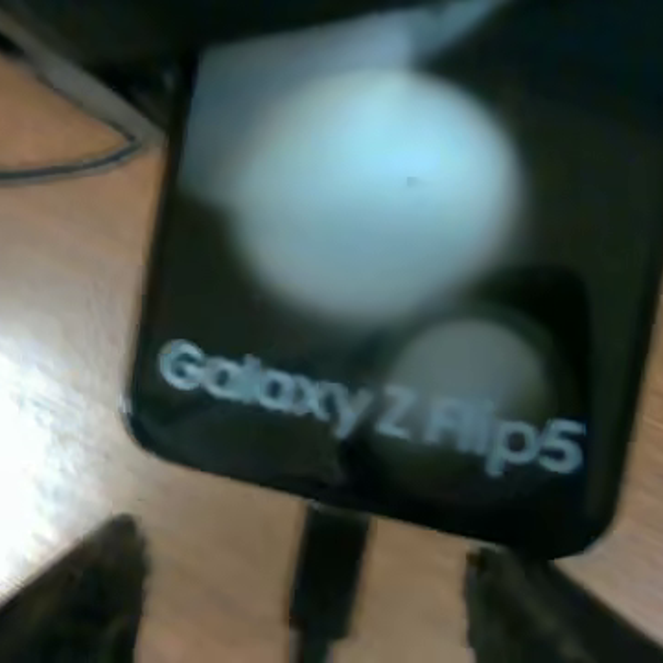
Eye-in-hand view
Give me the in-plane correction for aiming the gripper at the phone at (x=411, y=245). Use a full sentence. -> The horizontal and vertical correction to target the phone at (x=411, y=245) is 0.5 inches to the right and 1.9 inches up.
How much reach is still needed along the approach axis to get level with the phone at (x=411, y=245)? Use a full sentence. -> Along where the gripper points, the separation between its tips and the phone at (x=411, y=245) is 0.2 inches.
